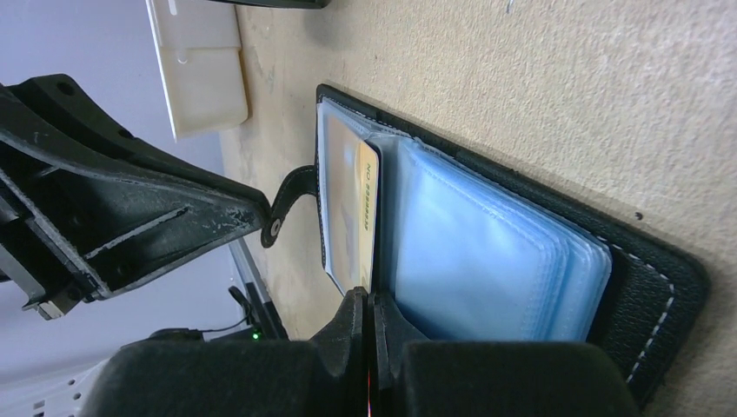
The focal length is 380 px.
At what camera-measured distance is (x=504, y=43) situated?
0.082 m

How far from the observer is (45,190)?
0.529ft

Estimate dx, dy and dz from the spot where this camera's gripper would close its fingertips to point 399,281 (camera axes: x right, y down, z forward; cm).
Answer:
(1.0, -0.3, -2.1)

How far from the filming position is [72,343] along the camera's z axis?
0.639 meters

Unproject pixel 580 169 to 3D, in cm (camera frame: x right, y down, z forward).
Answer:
(3.9, -0.8, 7.2)

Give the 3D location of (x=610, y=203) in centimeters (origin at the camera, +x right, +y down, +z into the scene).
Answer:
(4.3, -0.2, 6.8)

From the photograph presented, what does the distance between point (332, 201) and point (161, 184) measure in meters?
0.077

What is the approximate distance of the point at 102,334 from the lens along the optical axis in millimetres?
658

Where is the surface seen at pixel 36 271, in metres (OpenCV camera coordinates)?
(-0.149, 0.025, 0.163)

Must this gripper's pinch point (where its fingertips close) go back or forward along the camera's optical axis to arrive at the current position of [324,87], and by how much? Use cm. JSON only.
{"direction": "forward", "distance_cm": 2.1}

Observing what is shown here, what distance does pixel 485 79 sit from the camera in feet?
0.291

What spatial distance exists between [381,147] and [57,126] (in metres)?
0.156

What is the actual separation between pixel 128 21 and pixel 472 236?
1.899ft

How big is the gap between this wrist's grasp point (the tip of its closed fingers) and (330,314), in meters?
0.099

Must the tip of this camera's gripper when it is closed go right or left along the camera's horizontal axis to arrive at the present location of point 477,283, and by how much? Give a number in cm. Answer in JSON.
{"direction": "right", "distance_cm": 2.7}

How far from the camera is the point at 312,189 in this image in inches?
7.97

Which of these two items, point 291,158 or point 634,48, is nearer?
point 634,48

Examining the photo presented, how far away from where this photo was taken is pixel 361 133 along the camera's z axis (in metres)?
0.131

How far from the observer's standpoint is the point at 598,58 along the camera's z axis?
65 mm

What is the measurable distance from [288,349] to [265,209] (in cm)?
15.8

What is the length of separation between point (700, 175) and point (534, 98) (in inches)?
1.29

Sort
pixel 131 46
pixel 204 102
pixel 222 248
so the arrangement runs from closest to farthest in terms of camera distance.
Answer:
1. pixel 204 102
2. pixel 131 46
3. pixel 222 248

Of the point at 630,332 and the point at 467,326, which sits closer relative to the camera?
the point at 630,332

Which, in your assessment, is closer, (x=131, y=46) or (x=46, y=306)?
(x=46, y=306)

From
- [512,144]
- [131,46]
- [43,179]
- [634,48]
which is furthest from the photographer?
[131,46]

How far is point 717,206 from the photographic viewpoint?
0.178 feet

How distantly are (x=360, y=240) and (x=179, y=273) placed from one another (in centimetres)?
65.2
